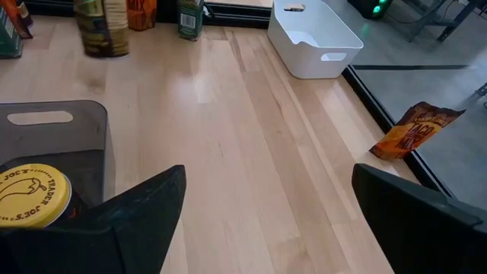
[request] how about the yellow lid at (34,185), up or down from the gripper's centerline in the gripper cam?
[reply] down
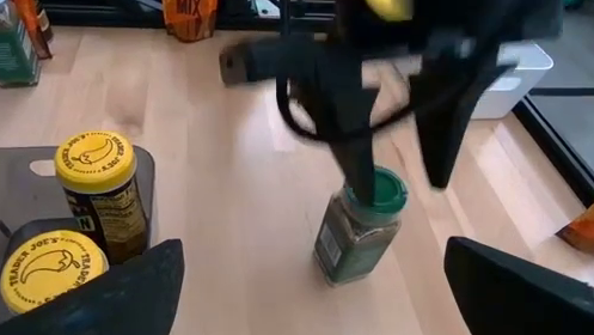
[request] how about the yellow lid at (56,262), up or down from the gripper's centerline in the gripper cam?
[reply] down
